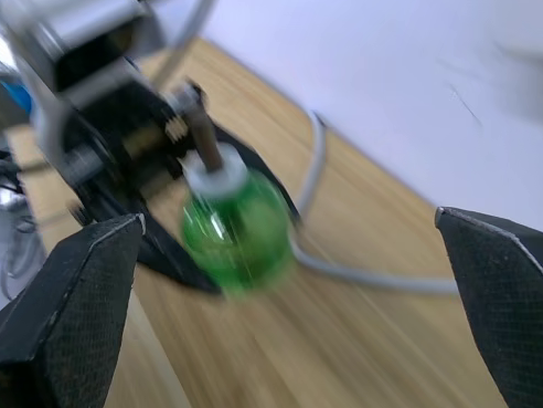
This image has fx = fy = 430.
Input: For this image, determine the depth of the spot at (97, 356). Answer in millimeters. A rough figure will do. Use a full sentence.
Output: The spot at (97, 356) sits 76 mm from the camera.
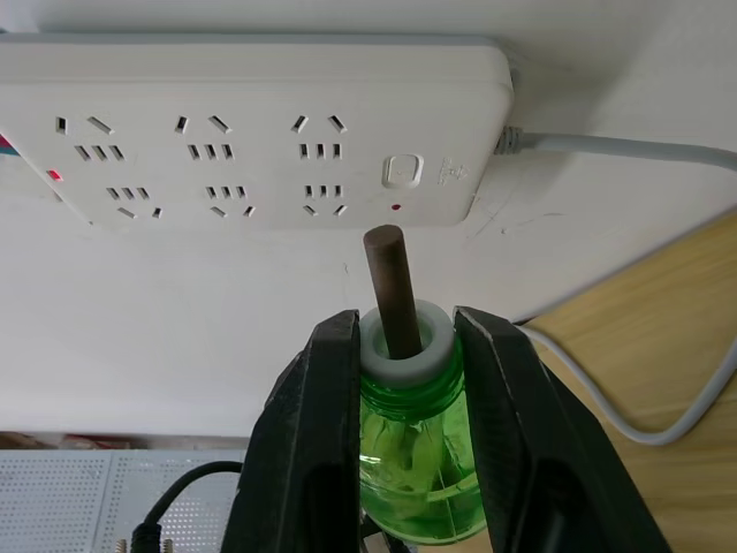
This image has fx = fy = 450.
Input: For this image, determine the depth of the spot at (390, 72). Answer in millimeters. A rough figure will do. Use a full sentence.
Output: The spot at (390, 72) sits 144 mm from the camera.
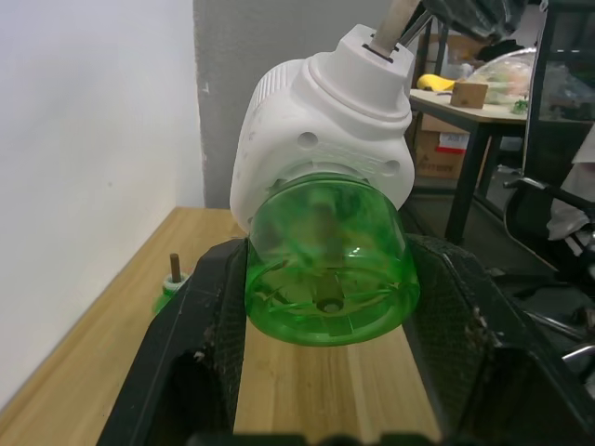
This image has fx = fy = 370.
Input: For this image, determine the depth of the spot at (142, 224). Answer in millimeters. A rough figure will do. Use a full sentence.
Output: The spot at (142, 224) sits 437 mm from the camera.
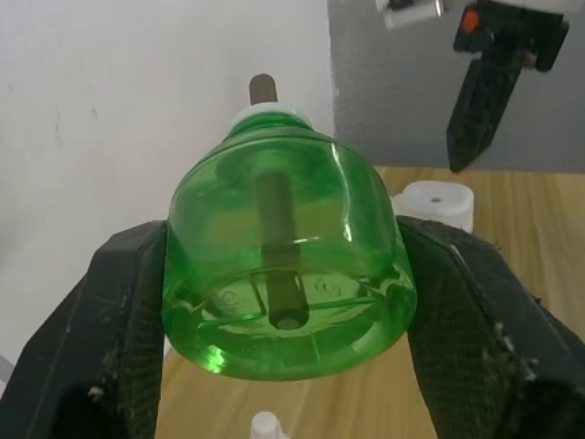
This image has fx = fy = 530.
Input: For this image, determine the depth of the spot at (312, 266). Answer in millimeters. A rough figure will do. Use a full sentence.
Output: The spot at (312, 266) sits 78 mm from the camera.
